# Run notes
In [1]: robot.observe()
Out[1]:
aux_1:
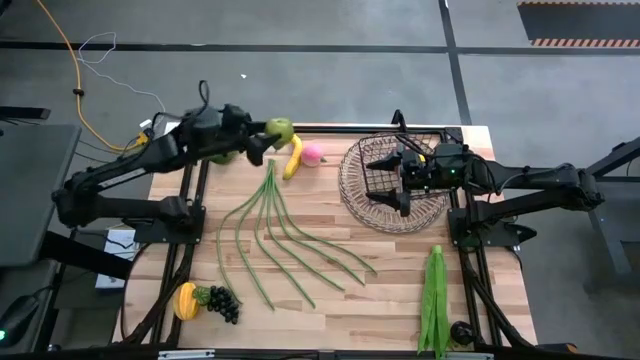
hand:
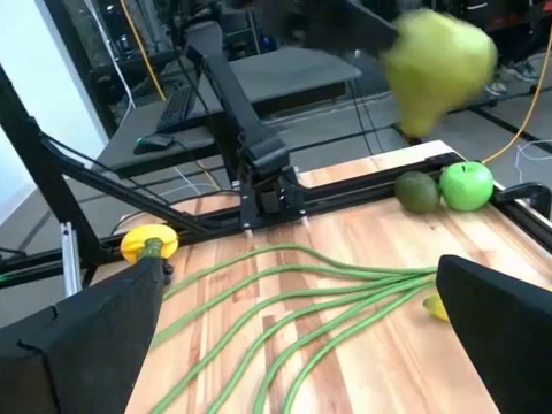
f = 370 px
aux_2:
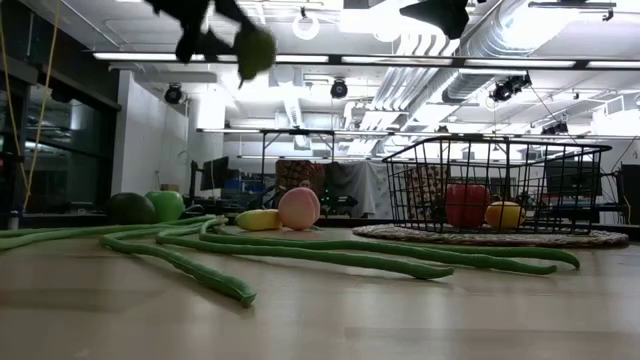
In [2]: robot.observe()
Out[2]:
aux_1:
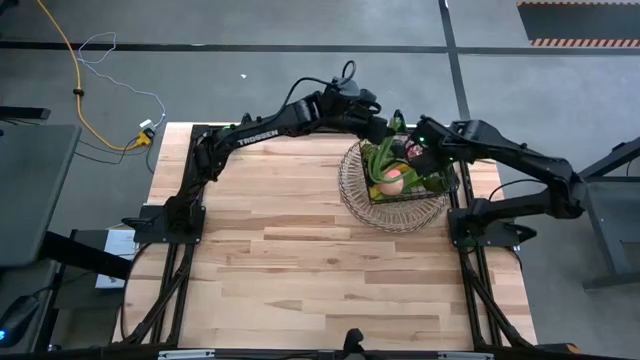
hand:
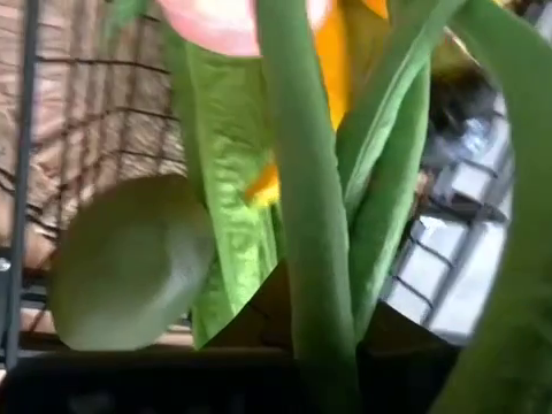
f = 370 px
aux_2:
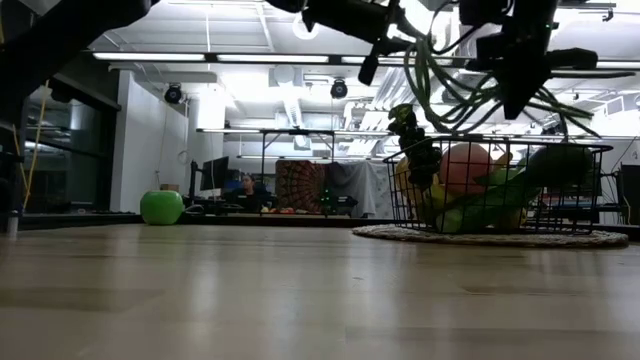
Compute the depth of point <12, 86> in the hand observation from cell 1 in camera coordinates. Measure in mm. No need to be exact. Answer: 553
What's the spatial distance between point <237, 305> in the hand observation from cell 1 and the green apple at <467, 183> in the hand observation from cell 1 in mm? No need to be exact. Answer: 409
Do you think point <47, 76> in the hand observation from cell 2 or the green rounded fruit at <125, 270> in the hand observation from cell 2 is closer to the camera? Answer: green rounded fruit at <125, 270> in the hand observation from cell 2
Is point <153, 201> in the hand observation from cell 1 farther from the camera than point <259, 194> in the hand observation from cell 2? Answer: Yep
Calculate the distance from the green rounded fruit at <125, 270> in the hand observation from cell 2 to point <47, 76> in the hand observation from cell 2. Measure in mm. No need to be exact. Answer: 157
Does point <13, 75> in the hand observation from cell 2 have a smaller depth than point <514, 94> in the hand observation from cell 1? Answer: Yep
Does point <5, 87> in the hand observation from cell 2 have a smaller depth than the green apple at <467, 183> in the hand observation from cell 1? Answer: Yep
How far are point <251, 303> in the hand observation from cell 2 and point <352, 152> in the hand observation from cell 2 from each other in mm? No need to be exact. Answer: 37
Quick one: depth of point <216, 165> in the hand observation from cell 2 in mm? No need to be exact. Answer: 174
